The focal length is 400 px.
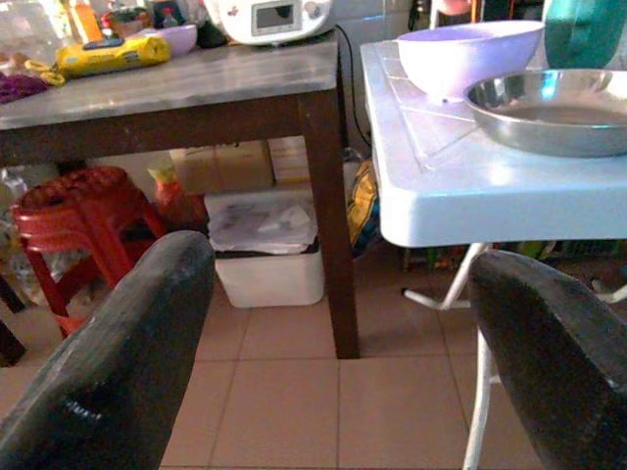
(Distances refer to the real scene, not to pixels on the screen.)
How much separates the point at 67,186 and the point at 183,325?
3.797 feet

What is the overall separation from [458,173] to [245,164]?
3.288ft

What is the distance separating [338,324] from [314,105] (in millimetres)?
538

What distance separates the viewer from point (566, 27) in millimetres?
406

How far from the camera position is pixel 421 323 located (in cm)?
109.8

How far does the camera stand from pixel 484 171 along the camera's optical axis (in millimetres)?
272

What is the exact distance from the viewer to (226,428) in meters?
0.916

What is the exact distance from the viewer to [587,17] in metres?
0.393

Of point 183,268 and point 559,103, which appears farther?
point 559,103

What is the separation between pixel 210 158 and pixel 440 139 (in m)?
0.975

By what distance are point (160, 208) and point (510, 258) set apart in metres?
1.337

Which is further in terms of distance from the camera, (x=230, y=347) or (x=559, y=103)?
(x=230, y=347)

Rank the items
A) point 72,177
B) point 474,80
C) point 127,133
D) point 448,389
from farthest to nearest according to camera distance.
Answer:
point 72,177 > point 448,389 > point 127,133 > point 474,80

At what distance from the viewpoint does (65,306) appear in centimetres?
112.6

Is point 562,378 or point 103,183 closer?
point 562,378

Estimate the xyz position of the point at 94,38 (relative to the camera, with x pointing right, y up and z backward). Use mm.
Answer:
(-597, 524, -1053)

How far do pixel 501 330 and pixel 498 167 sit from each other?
0.712 ft

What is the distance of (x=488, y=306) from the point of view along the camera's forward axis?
93 millimetres

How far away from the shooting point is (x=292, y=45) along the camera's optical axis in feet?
3.040

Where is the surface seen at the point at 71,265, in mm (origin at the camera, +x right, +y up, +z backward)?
(-768, -99, -1227)

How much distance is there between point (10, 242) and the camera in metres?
1.233

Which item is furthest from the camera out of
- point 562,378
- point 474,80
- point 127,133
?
point 127,133

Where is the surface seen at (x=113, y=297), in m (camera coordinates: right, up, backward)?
(-0.036, -0.011, -0.069)
